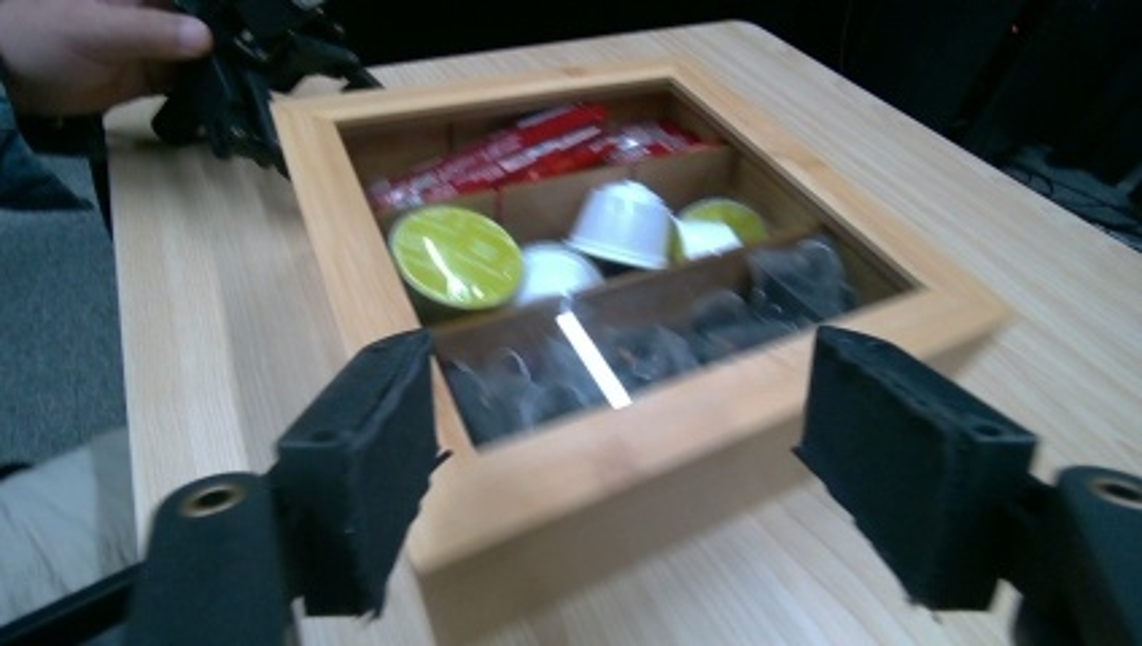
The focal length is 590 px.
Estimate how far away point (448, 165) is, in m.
0.296
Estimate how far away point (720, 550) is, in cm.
23.3
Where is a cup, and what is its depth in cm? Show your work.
Location: (623, 224)
Edges: (580, 210), (671, 233)
Size in the image = √((671 - 580)² + (233 - 210)²) = 94 px
True size ≈ 4.3 cm
Depth = focal length × true size / size in the image = 590 × 4.3 / 94 = 27.0 cm
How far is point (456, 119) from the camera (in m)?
0.300
